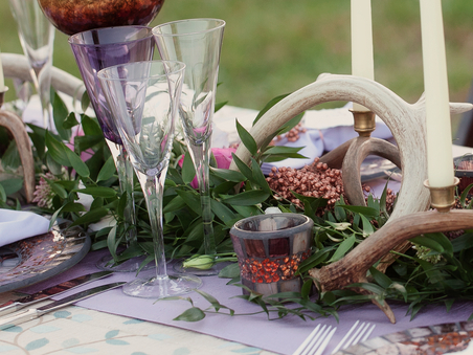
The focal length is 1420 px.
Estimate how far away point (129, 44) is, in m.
1.377
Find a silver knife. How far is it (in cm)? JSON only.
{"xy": [16, 318], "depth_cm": 125.3}
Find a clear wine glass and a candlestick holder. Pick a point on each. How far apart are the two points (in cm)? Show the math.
Clear wine glass: at (197, 103), depth ≈ 129.5 cm
Candlestick holder: at (410, 187), depth ≈ 126.3 cm
Difference across the image ≈ 20.8 cm
Depth difference = 129.5 − 126.3 = 3.2 cm
Total distance = √(difference across the image² + depth difference²) = √(20.8² + 3.2²) = 21.0 cm
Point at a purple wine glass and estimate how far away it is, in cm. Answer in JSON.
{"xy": [89, 65], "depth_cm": 136.6}
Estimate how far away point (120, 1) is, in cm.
145.5
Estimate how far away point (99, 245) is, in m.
1.387
